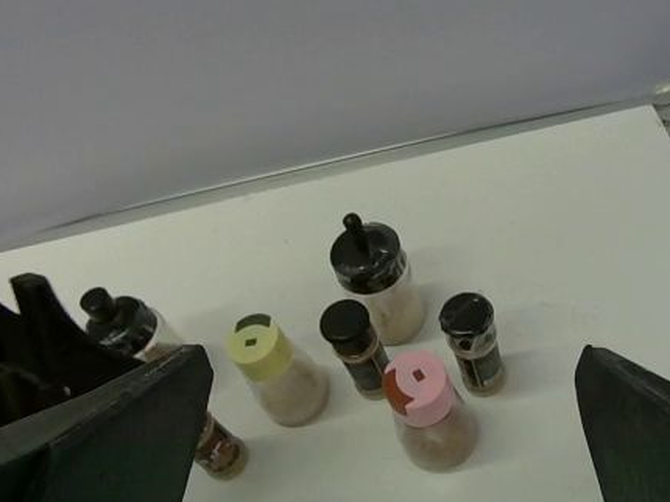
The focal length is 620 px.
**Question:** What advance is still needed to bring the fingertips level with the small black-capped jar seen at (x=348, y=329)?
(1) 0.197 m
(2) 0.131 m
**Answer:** (1) 0.197 m

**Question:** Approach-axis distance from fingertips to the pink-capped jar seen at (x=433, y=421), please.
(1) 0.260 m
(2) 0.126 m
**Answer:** (2) 0.126 m

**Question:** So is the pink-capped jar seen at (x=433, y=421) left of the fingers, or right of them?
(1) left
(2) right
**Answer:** (2) right

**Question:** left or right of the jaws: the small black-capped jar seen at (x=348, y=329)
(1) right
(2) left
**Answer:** (2) left

